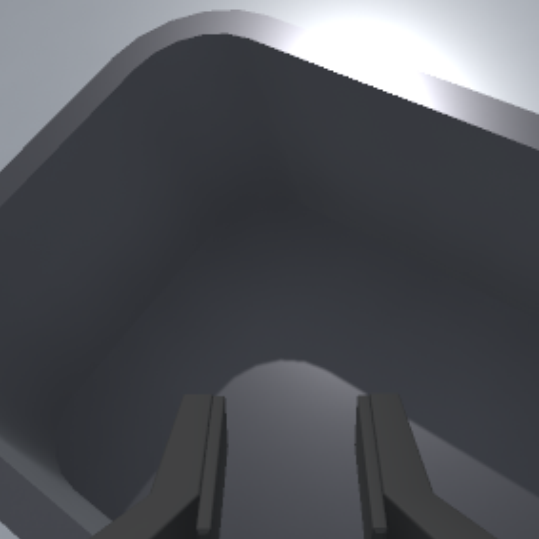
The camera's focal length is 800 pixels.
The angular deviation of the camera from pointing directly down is 35 degrees.
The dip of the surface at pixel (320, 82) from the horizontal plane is 90 degrees.
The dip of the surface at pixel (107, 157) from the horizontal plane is 90 degrees.
